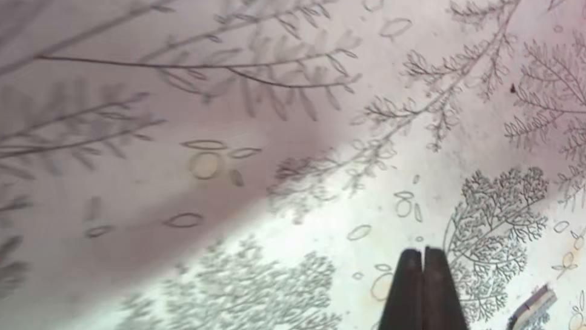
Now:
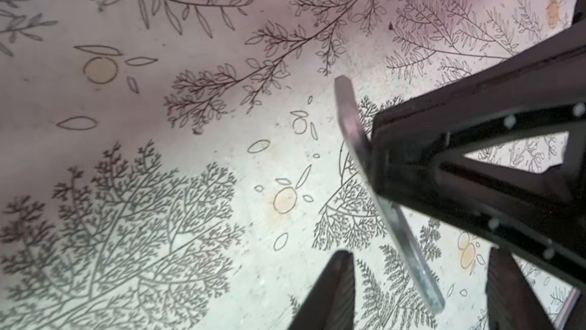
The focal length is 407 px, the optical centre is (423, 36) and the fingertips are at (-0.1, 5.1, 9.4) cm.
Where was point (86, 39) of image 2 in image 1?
[193, 134]
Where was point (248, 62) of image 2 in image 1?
[353, 144]
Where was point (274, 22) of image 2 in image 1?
[382, 97]
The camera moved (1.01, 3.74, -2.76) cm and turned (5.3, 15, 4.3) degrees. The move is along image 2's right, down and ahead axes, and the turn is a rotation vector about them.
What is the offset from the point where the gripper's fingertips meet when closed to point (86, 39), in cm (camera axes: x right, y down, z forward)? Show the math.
Same point in image 1: (193, 134)
Lens distortion: small
With the camera's turn undone = (193, 134) rotated by (-5.3, -15, -4.3) degrees = (24, 228)
Disparity in y = 228 - 39 = 189 px
Pixels from centre = 228 - 36 = 192 px
Depth = (focal length · move down - pixels from centre · move ahead) / disparity = (407 · 3.74 - 192 · (-2.76)) / 189 = (1522.18 - (-529.92)) / 189 = 2052.1 / 189 = 10.9 cm
Right of the camera = (x - centre x) · depth / focal length = (86 - 423) · 10.9 / 407 = -9.0 cm
Down from the camera = (y - centre y) · depth / focal length = (39 - 36) · 10.9 / 407 = 0.1 cm
Offset = (right, down, depth) - fingertips = (-9.0, 0.1, 10.9) - (-0.1, 5.1, 9.4) = (-8.9, -5.0, 1.5) cm
Would closing now pinch that exact spot? no
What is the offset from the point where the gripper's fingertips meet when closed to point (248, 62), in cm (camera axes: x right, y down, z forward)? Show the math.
Same point in image 1: (353, 144)
Lens distortion: small
With the camera's turn undone = (353, 144) rotated by (-5.3, -15, -4.3) degrees = (242, 207)
Disparity in y = 207 - 62 = 145 px
Pixels from centre = 207 - 36 = 171 px
Depth = (focal length · move down - pixels from centre · move ahead) / disparity = (407 · 3.74 - 171 · (-2.76)) / 145 = (1522.18 - (-471.96)) / 145 = 1994.14 / 145 = 13.8 cm
Right of the camera = (x - centre x) · depth / focal length = (248 - 423) · 13.8 / 407 = -5.9 cm
Down from the camera = (y - centre y) · depth / focal length = (62 - 36) · 13.8 / 407 = 0.9 cm
Offset = (right, down, depth) - fingertips = (-5.9, 0.9, 13.8) - (-0.1, 5.1, 9.4) = (-5.8, -4.2, 4.4) cm
Would closing now pinch that exact spot? no
